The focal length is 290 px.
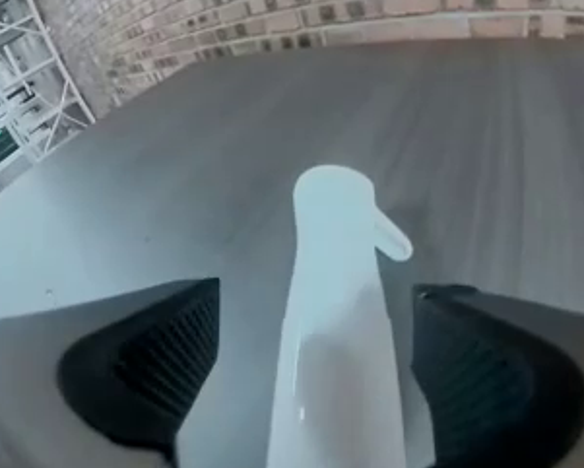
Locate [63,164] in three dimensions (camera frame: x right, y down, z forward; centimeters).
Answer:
(-50.0, -11.7, 54.0)

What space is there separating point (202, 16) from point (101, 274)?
0.928m

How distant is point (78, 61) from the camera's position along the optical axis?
173.9cm

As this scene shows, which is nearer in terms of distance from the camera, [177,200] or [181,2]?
[177,200]

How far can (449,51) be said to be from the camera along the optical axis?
1.227 feet

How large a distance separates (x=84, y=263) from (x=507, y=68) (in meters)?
0.588

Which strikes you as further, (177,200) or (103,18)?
(103,18)

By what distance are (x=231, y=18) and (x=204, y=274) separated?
0.855 m

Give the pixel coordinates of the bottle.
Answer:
(340,369)

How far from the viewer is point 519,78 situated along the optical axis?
27.3 centimetres

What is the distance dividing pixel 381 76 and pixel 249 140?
0.225m

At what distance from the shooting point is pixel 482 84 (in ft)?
0.952

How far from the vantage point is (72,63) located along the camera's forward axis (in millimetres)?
1847

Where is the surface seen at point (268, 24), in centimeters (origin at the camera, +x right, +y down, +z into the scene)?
(-7.8, -59.0, 68.6)

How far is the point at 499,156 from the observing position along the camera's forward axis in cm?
21.9

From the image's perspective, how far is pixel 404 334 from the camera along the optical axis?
0.153m

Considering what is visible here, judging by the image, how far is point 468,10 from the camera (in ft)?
1.323

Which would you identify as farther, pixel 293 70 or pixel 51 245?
pixel 293 70
